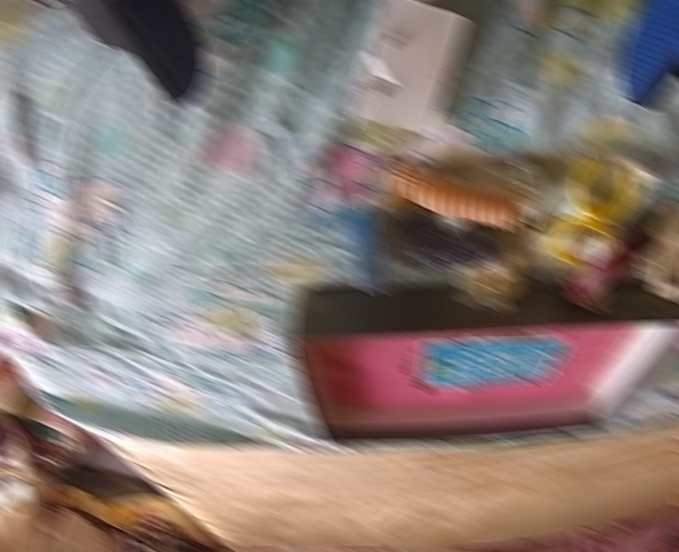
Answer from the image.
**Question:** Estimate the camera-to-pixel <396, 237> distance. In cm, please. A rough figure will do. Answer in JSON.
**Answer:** {"estimate_cm": 30}

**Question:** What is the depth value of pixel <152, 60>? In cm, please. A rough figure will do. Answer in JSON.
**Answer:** {"estimate_cm": 9}

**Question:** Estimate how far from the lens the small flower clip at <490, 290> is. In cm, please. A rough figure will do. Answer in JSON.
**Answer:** {"estimate_cm": 33}

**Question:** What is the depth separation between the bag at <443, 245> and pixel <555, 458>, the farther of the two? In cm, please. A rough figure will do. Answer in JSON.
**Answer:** {"estimate_cm": 38}

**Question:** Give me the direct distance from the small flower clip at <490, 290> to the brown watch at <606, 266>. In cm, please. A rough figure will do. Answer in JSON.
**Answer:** {"estimate_cm": 8}

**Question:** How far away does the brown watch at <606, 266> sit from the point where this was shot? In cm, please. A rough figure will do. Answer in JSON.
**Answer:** {"estimate_cm": 29}

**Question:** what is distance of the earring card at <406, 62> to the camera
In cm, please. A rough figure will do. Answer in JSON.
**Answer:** {"estimate_cm": 22}

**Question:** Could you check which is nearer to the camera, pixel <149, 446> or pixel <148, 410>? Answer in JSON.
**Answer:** {"estimate": "pixel <148, 410>"}

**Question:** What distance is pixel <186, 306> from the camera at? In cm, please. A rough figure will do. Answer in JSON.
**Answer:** {"estimate_cm": 38}

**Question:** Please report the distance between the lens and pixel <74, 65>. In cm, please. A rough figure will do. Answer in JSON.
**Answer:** {"estimate_cm": 24}

